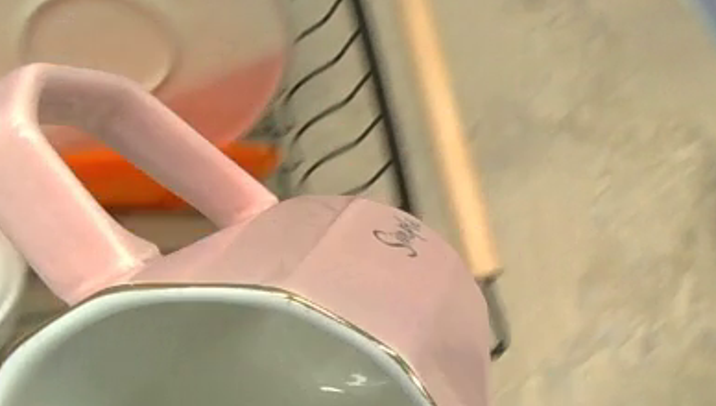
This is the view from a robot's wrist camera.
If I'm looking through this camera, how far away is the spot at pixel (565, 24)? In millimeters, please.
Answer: 712 millimeters.
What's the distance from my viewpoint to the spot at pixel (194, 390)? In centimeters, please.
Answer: 16.4 centimeters.
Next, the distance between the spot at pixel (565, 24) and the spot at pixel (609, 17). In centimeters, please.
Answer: 5.4 centimeters.
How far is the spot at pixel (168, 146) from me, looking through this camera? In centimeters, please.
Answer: 17.0 centimeters.
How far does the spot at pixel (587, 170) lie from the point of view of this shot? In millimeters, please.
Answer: 658 millimeters.
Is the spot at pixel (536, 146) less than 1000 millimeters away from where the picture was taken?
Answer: Yes.
